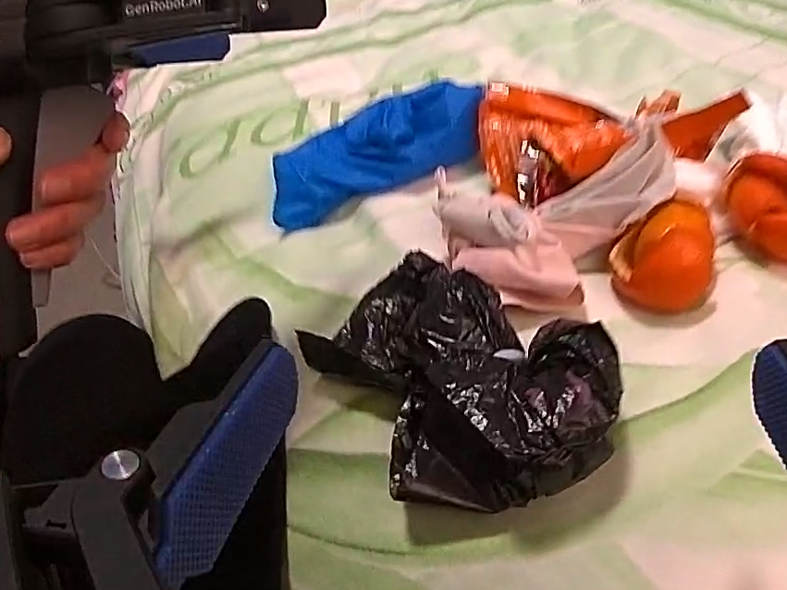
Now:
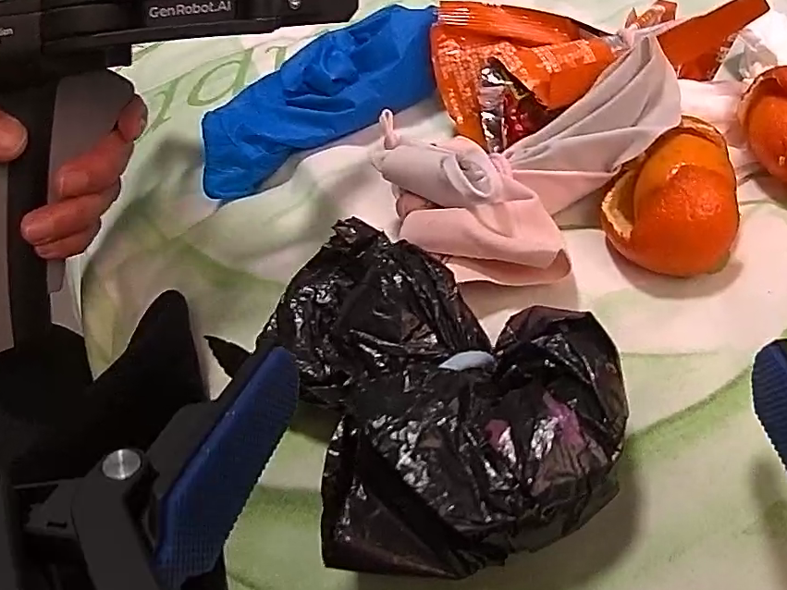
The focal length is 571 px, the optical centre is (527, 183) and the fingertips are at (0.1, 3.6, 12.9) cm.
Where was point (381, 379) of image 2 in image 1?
[446, 363]
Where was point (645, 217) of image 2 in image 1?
[642, 264]
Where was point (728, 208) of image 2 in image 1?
[706, 260]
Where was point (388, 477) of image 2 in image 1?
[449, 432]
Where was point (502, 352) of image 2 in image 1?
[535, 348]
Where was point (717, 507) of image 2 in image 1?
[686, 474]
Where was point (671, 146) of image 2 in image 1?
[666, 212]
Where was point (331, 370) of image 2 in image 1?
[395, 363]
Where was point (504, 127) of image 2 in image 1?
[536, 189]
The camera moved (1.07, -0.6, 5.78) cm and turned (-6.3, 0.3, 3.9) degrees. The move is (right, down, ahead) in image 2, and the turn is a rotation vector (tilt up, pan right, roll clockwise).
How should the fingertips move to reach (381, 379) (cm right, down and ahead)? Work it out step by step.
Same point in image 1: (446, 363)
Lens distortion: large, but it mostly cancels out here
With the camera's turn undone = (446, 363) rotated by (6.3, -0.3, -3.9) degrees = (455, 301)
Parallax in y = 301 - 379 = -78 px
Pixels from centre = 301 - 183 = 118 px
Depth = (focal length * move down - pixels from centre * move ahead) / parallax = (571 * (-0.6) - 118 * 5.78) / (-78) = (-342.6 - 682.04) / (-78) = -1024.64 / (-78) = 13.1 cm
Right of the camera ≈ -3.6 cm
Down from the camera ≈ 4.8 cm
Offset = (right, down, depth) - fingertips = (-3.6, 4.8, 13.1) - (0.1, 3.6, 12.9) = (-3.7, 1.2, 0.2) cm
Is that point where the fingertips would close? maybe
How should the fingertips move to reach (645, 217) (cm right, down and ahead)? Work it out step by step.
Same point in image 1: (642, 264)
Lens distortion: small
With the camera's turn undone = (642, 264) rotated by (6.3, -0.3, -3.9) degrees = (641, 193)
Parallax in y = 193 - 217 = -24 px
Pixels from centre = 193 - 183 = 10 px
Depth = (focal length * move down - pixels from centre * move ahead) / parallax = (571 * (-0.6) - 10 * 5.78) / (-24) = (-342.6 - 57.8) / (-24) = -400.4 / (-24) = 16.7 cm
Right of the camera = (x - centre x) * depth / focal length = (645 - 527) * 16.7 / 571 = 3.5 cm
Down from the camera = (y - centre y) * depth / focal length = (217 - 183) * 16.7 / 571 = 1.0 cm
Offset = (right, down, depth) - fingertips = (3.5, 1.0, 16.7) - (0.1, 3.6, 12.9) = (3.4, -2.6, 3.8) cm
Is that point where the fingertips would close? no
